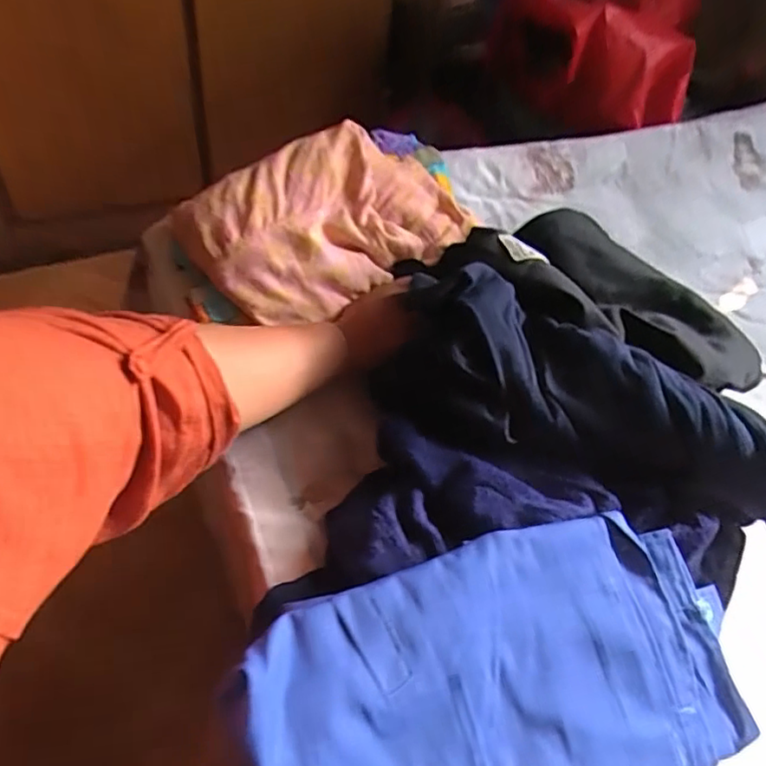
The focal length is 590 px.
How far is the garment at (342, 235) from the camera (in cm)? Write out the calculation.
Opposite edges: (215, 287), (427, 169)
Physical span ≈ 25.8 cm
Span in the image = sqrt((427 - 215)^2 + (287 - 169)^2) = 243 px
Distance from the camera = focal length * physical span / span in the image = 590 * 25.8 / 243 = 62.6 cm
